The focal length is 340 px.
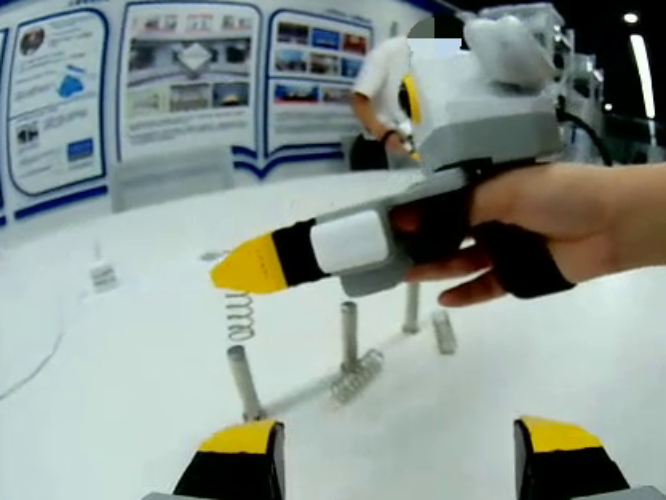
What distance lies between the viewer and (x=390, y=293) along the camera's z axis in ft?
1.219

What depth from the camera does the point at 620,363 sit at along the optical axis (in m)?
0.209

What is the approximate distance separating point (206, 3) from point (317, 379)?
7.784 feet

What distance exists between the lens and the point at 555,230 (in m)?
0.125

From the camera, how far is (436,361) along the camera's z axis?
25.4cm

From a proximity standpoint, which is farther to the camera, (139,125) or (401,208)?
(139,125)

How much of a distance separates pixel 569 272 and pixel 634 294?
0.348m

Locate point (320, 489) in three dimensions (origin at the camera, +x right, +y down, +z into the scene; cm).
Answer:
(-1.3, 13.1, 15.3)

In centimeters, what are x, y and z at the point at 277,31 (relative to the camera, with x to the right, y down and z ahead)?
(-46.3, -154.2, 203.2)

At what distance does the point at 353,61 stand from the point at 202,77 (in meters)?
1.256

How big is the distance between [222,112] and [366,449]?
225.6 centimetres

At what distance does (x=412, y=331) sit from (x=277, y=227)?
1.297ft

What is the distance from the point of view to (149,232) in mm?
650

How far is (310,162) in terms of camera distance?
8.428 ft

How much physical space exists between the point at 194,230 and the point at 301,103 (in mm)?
2006

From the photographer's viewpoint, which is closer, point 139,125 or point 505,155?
point 505,155

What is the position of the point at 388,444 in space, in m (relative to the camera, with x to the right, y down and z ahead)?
(0.030, 0.119, 0.181)

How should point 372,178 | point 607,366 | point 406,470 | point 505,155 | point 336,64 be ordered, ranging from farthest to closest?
point 336,64
point 372,178
point 607,366
point 406,470
point 505,155

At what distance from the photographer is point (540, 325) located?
11.34 inches

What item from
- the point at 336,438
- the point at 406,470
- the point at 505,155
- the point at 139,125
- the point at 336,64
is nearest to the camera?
the point at 505,155

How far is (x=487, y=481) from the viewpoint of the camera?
0.143 meters

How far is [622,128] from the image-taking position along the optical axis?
3.526 metres

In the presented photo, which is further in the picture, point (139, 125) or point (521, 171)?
point (139, 125)
